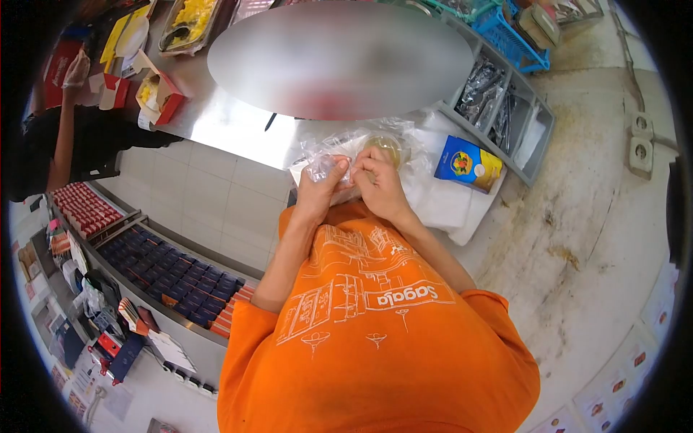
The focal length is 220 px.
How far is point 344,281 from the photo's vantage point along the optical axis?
0.832 feet

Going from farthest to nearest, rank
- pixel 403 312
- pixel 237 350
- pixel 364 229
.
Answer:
1. pixel 364 229
2. pixel 237 350
3. pixel 403 312

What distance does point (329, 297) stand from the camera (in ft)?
0.77

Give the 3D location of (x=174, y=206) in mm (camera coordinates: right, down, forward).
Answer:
(-1444, -61, 1402)

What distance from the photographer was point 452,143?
18.48 inches

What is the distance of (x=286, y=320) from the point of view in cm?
23.1

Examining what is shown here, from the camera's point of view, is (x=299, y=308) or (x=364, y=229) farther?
(x=364, y=229)

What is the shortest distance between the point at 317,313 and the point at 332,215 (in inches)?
10.34

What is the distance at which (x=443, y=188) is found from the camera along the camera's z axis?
0.55m

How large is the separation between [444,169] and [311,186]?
0.34 m

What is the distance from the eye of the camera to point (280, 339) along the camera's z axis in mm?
205

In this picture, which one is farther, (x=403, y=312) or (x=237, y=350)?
(x=237, y=350)

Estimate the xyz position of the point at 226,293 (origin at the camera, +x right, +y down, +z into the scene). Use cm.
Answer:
(-80.5, 52.2, 122.5)

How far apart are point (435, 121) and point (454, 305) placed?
17.39 inches

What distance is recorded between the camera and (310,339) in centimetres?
19.3

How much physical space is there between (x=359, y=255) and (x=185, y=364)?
5.281 ft

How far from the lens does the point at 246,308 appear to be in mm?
307

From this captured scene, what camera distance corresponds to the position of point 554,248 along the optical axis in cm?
39.2

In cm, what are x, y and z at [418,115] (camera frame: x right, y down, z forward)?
(18.0, -25.7, 51.2)

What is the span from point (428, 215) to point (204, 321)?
1.26m

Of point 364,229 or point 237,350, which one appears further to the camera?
point 364,229

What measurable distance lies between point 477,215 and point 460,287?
32.8cm

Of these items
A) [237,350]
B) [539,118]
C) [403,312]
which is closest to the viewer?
[403,312]
